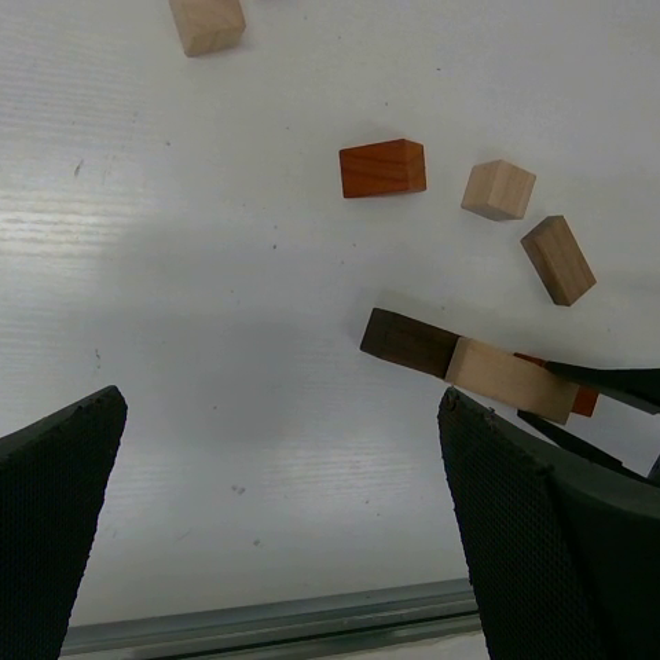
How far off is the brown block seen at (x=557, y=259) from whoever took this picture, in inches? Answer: 14.8 in.
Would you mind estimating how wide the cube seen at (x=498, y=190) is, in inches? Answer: 1.6 in.
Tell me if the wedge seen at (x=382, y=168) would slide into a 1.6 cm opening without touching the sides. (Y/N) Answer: N.
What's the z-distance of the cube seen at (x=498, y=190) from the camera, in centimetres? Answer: 33.6 cm.
